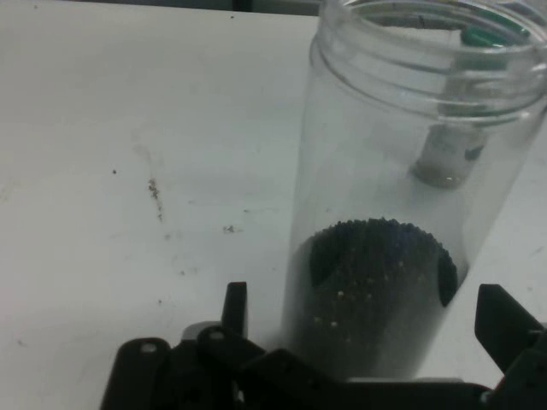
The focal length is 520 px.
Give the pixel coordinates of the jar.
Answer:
(385, 257)

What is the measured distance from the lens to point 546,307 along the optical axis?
0.282m

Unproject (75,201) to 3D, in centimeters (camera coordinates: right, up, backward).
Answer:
(-12.1, 0.3, -32.0)

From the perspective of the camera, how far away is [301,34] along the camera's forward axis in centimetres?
50.1

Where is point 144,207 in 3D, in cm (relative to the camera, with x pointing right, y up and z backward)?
(-8.0, -0.2, -31.9)

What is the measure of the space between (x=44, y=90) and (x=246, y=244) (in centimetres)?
22.3

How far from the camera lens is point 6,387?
23.3 centimetres

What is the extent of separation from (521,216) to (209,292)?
0.204 metres

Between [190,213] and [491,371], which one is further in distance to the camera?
[190,213]

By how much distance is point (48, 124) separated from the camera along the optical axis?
0.375 m

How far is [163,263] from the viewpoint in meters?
0.288

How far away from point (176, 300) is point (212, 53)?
10.52 inches

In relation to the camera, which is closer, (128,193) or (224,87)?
(128,193)

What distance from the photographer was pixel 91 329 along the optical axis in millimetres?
256

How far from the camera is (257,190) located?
33.6 centimetres

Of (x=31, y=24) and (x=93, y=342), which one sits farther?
(x=31, y=24)

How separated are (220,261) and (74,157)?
13.5cm

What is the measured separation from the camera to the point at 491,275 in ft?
0.973
